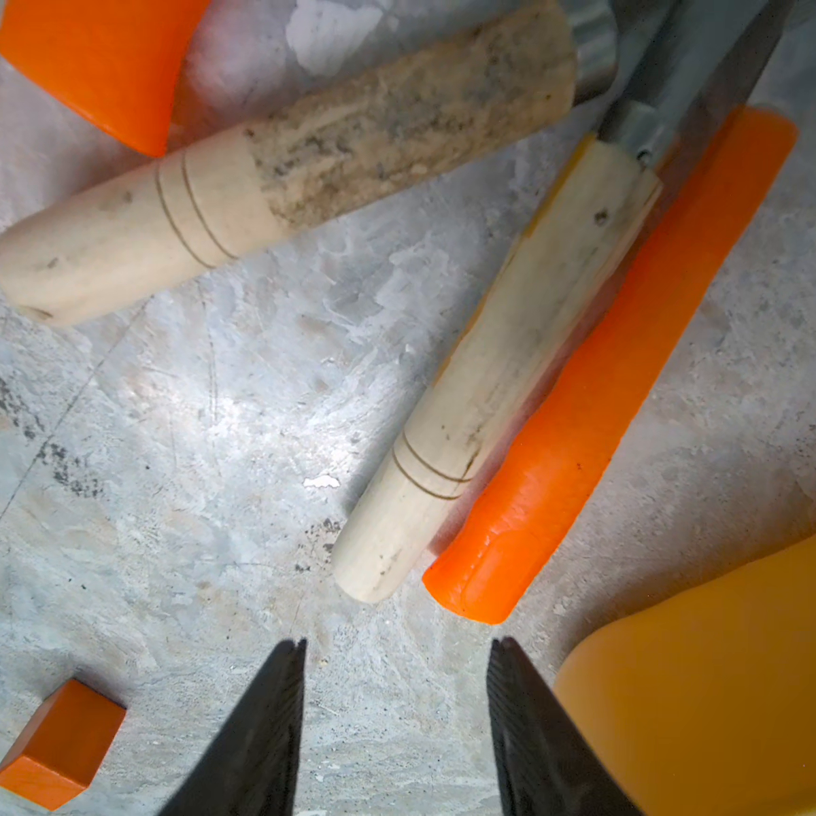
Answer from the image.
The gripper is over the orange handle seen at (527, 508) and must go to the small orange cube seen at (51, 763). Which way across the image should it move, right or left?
Left.
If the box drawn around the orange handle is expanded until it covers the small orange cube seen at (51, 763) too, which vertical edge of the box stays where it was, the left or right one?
Right.
